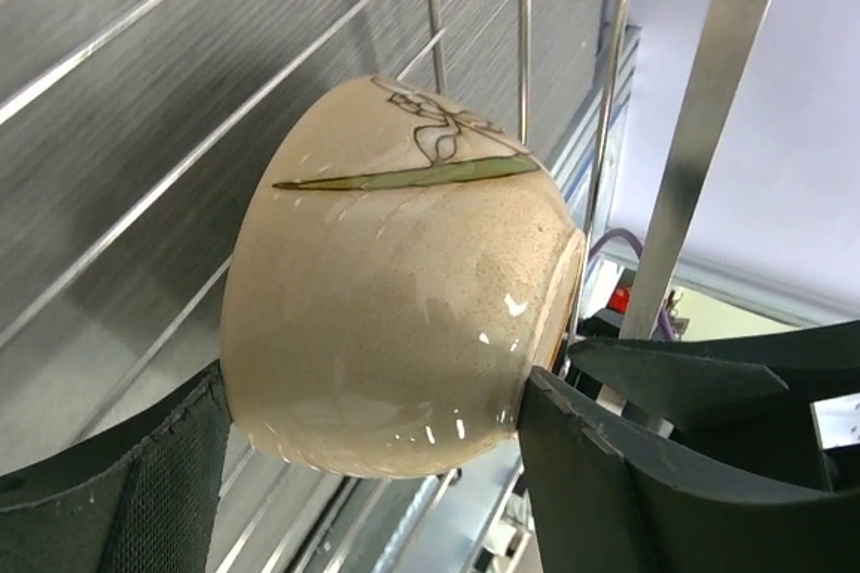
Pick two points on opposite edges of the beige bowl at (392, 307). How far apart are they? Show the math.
Physical size ≈ 9.4 cm
Opposite edges: (334, 472), (463, 107)
Apparent size = √((463 - 334)² + (472 - 107)²) = 387 px
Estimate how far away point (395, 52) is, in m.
0.214
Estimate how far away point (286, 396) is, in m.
0.126
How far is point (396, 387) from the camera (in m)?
0.125
